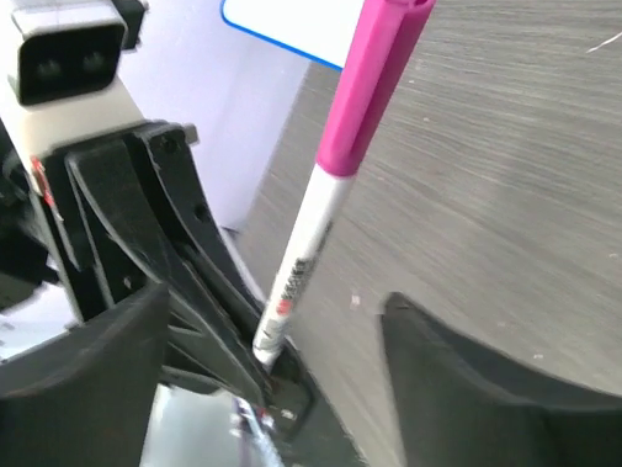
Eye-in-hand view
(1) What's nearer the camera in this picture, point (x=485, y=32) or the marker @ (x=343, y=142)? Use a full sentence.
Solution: In this photo, of point (x=485, y=32) and the marker @ (x=343, y=142), the one closer to the camera is the marker @ (x=343, y=142).
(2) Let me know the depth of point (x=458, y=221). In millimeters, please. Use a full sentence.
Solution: Point (x=458, y=221) lies at roughly 401 mm from the camera.
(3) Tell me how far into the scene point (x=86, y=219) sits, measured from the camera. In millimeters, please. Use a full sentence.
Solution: The range from the camera to point (x=86, y=219) is 189 mm.
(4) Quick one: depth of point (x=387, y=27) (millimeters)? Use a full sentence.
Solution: Seen from the camera, point (x=387, y=27) lies at a depth of 86 mm.
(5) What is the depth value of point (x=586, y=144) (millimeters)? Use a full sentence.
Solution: In camera coordinates, point (x=586, y=144) has a depth of 326 mm.
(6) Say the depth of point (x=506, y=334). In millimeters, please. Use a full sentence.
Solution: Measured from the camera, point (x=506, y=334) is 341 mm away.
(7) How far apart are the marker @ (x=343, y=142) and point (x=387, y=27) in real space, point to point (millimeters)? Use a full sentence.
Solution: The estimated distance from point (x=387, y=27) to the marker @ (x=343, y=142) is 26 mm.
